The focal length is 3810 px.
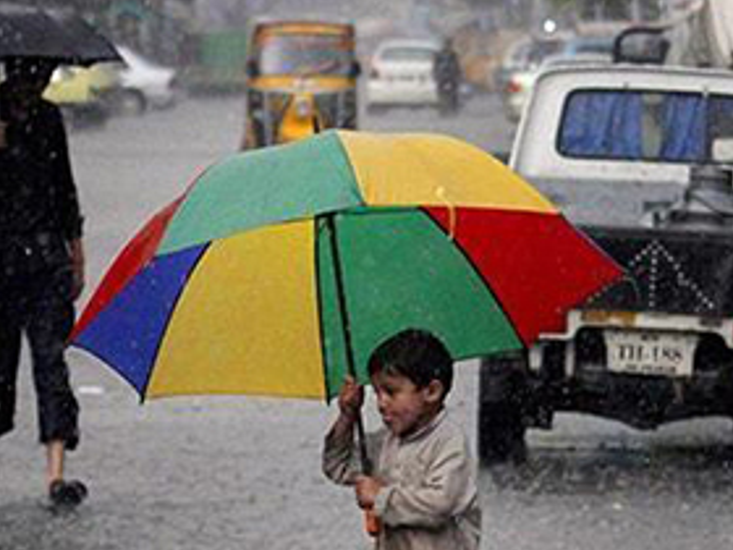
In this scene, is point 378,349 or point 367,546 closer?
point 378,349

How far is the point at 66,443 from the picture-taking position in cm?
1473

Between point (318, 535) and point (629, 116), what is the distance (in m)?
5.01

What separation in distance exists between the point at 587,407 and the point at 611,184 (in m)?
1.75

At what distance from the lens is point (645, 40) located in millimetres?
34174

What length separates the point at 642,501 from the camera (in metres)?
15.1

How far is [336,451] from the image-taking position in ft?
27.7

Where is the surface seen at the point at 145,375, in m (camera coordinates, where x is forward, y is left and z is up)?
(8.67, 0.50, -0.23)

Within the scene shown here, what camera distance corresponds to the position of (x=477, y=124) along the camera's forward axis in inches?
2949

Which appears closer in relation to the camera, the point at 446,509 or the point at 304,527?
the point at 446,509

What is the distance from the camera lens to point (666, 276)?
16.3 m

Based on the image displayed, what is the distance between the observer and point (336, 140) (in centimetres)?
850

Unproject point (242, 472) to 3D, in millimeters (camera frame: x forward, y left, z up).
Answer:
(16138, 527, -838)

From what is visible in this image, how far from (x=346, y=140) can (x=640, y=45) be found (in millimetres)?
26112

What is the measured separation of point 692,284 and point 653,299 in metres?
0.18

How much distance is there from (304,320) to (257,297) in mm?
132

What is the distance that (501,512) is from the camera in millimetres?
14657

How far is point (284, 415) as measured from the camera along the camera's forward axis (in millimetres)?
18940

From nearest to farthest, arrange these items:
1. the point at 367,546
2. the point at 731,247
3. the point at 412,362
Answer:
the point at 412,362 < the point at 367,546 < the point at 731,247

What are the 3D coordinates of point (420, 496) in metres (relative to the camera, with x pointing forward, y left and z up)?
(8.24, -0.12, -0.48)

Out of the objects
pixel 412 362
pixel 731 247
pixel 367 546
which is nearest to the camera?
pixel 412 362

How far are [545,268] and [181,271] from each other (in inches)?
32.7
